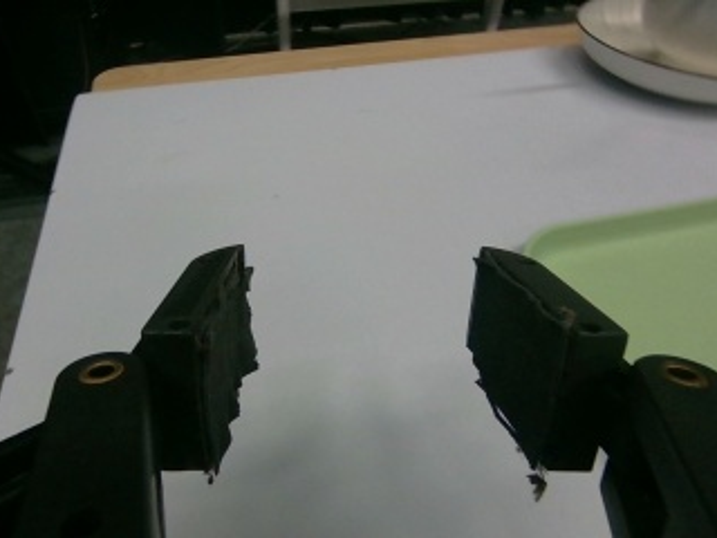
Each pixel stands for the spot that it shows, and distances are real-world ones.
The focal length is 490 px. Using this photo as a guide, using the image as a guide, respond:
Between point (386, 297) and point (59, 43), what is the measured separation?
1.341m

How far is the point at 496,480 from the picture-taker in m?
0.171

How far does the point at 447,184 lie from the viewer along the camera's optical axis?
29.3 cm

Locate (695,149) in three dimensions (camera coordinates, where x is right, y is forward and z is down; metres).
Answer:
(0.218, 0.335, -0.078)

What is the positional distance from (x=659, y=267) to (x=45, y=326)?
28.8cm

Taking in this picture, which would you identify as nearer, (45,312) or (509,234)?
(45,312)

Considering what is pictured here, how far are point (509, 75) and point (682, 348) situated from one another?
26.8cm

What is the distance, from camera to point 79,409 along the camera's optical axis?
60 millimetres

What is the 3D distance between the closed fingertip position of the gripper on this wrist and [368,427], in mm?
84

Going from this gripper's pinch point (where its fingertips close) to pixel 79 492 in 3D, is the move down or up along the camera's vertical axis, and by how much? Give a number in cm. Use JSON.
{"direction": "down", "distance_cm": 1.6}

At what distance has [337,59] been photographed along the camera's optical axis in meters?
0.459

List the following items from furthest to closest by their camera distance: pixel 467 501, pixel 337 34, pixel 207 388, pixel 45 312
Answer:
pixel 337 34, pixel 45 312, pixel 467 501, pixel 207 388

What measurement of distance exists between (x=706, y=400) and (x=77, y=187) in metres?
0.307

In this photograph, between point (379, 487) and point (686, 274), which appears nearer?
point (379, 487)

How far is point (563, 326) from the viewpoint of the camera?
0.253 ft

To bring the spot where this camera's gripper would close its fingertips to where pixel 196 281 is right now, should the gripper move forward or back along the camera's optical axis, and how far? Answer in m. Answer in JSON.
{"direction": "back", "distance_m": 0.026}

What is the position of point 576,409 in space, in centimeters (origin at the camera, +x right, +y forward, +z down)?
(3.4, 8.0, 2.2)

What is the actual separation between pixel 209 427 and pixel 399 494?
0.108 m

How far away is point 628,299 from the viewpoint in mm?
232

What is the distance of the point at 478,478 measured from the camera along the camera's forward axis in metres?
0.170

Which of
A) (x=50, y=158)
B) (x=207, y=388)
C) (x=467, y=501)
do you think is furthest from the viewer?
(x=50, y=158)

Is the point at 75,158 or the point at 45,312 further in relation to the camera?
the point at 75,158

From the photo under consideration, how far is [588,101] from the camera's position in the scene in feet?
1.229

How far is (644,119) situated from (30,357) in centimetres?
40.4

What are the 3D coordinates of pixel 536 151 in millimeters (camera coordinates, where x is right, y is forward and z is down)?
(114, 323, -76)

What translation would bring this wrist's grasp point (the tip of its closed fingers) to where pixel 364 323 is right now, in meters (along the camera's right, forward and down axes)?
(0.002, 0.102, 0.017)

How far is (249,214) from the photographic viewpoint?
265 millimetres
